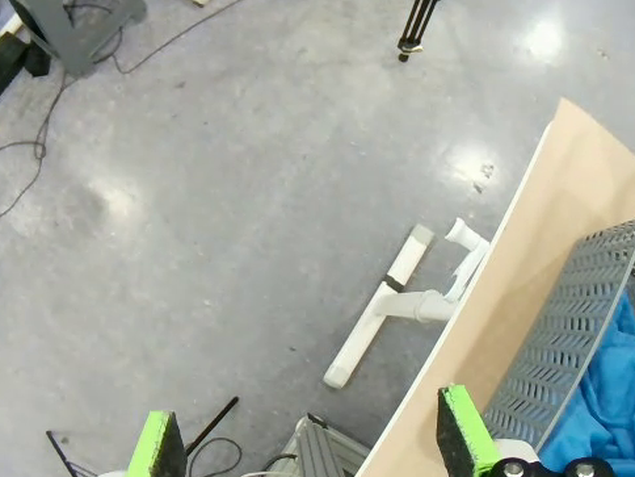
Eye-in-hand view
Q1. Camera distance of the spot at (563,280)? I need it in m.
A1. 0.44

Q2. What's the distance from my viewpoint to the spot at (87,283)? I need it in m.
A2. 1.26

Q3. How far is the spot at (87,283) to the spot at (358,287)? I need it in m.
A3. 0.78

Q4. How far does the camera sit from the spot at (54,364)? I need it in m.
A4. 1.22

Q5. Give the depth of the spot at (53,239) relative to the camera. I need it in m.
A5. 1.26

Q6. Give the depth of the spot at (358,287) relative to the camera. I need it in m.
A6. 1.32

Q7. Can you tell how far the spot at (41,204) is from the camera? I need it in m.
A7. 1.27

